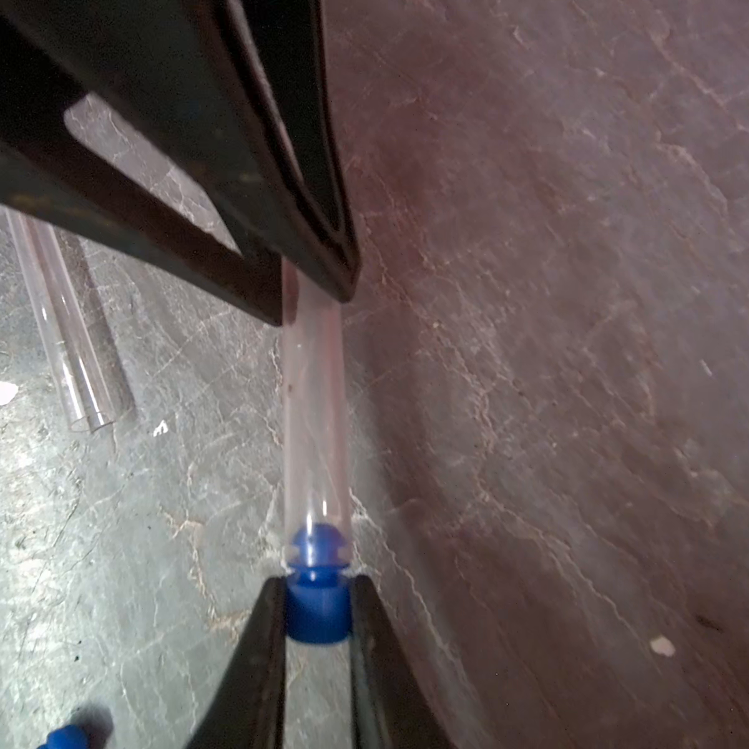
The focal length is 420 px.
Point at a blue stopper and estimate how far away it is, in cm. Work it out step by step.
Position in the image: (316, 586)
Endpoints: (286, 584), (347, 584)
Apparent span = 347 - 286 = 61 px
Real span ~ 1.3 cm
Distance from the camera = focal length * real span / apparent span = 420 * 1.3 / 61 = 9.0 cm
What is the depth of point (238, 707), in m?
0.063
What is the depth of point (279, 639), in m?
0.079
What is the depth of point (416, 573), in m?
0.144
